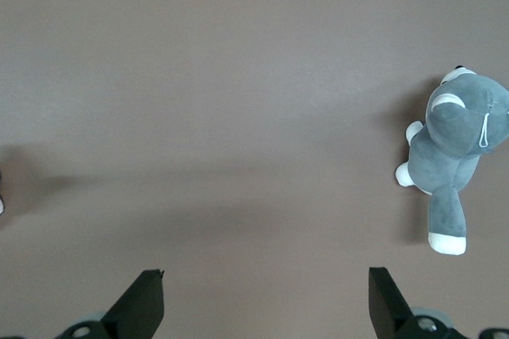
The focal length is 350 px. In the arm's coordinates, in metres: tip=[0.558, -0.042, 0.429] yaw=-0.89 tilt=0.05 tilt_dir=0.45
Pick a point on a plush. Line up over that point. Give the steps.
Plush: at (472, 114)
Spot straight below the gripper: (277, 164)
Error right in the picture ≈ 0.253 m
Error up in the picture ≈ 0.078 m
Picture right, in the arm's axes = (cos(yaw), sin(yaw)) = (cos(-0.89), sin(-0.89)) = (0.629, -0.777)
Picture up, in the arm's axes = (-sin(yaw), cos(yaw)) = (0.777, 0.629)
Move = error right × picture right + error up × picture up = 0.253 × (0.629, -0.777) + 0.078 × (0.777, 0.629) = (0.220, -0.148) m
New position = tip + move = (0.558, -0.042) + (0.220, -0.148) = (0.778, -0.190) m
Distance to move = √(0.220² + (-0.148)²) = 0.265 m
Lined up already (within 0.02 m)? 0.265 ≥ 0.02, so no
